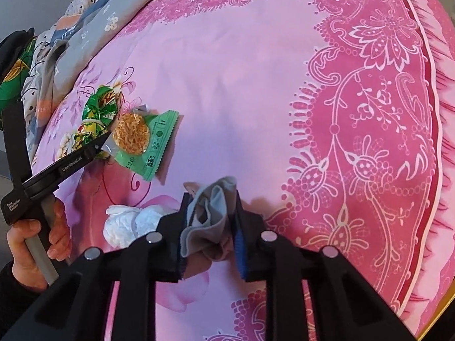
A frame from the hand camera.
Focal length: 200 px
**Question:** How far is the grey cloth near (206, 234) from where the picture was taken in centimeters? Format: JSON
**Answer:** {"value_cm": 9.1}

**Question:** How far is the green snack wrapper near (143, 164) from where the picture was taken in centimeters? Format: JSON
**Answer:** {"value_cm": 19.4}

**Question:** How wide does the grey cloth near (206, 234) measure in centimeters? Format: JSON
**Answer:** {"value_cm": 2.1}

